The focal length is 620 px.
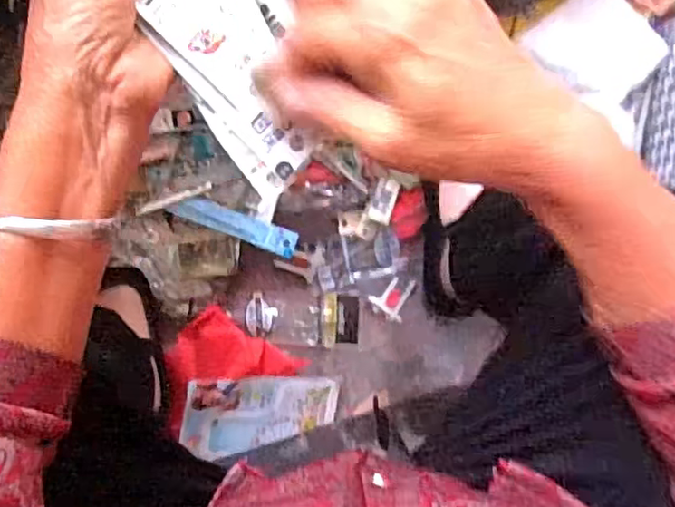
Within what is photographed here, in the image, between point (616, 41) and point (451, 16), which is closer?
point (451, 16)

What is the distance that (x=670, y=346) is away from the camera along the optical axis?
265mm

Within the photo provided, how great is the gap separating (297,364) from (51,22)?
0.517 meters

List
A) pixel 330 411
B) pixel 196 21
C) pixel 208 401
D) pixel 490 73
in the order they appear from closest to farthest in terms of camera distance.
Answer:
1. pixel 490 73
2. pixel 196 21
3. pixel 208 401
4. pixel 330 411

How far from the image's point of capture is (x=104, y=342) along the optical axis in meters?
0.573

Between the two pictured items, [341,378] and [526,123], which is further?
[341,378]

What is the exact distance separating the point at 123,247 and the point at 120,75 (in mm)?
458

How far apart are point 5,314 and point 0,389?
0.097ft

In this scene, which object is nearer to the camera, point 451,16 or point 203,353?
point 451,16

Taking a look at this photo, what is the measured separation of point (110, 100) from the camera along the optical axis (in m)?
0.241

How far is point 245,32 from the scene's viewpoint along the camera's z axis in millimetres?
275

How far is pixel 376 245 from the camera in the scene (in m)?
0.741

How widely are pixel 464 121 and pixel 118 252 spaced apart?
52.1 cm

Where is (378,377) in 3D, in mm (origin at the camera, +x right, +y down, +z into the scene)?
(41, 145, 752)

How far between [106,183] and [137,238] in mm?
449

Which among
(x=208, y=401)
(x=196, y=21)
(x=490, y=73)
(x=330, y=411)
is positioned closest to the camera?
(x=490, y=73)

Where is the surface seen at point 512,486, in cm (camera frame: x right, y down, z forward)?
(9.0, 12.4, 35.8)

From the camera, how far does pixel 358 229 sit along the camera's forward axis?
0.733m

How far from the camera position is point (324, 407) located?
0.717m

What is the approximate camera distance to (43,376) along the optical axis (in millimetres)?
243

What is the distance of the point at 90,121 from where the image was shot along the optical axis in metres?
0.238

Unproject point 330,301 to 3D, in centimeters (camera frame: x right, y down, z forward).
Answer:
(-1.4, 5.6, 73.9)

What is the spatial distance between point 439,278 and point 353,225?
0.374ft
